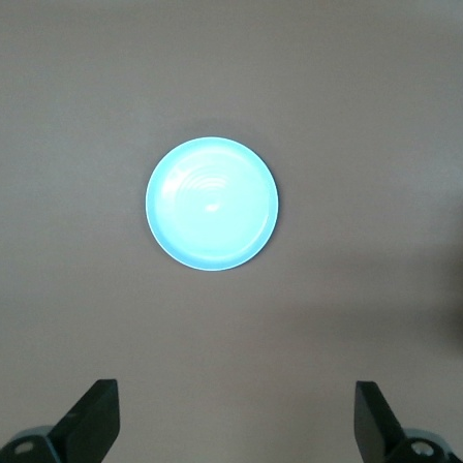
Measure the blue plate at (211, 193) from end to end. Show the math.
Real span: about 18.5 cm
Opposite edges: (211, 137), (211, 270)
Apparent span = 270 - 137 = 133 px
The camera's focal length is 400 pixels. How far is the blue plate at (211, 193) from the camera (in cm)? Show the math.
Depth = focal length * real span / apparent span = 400 * 18.5 / 133 = 55.6 cm
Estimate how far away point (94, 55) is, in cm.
55.8
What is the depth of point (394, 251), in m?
0.58
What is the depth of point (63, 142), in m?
0.57
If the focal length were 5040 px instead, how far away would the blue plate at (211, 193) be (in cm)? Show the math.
Depth = focal length * real span / apparent span = 5040 * 18.5 / 133 = 701.1 cm
